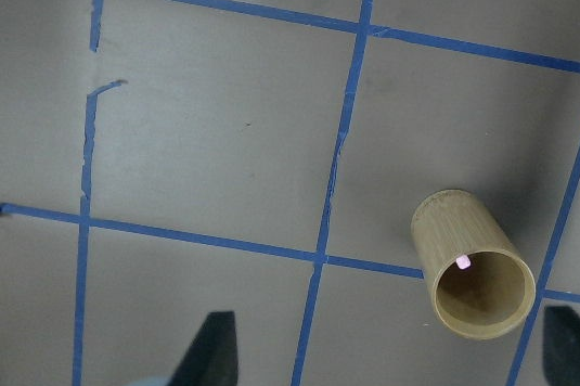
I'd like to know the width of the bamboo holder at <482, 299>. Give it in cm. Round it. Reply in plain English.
For the bamboo holder at <482, 299>, the width is 8 centimetres.

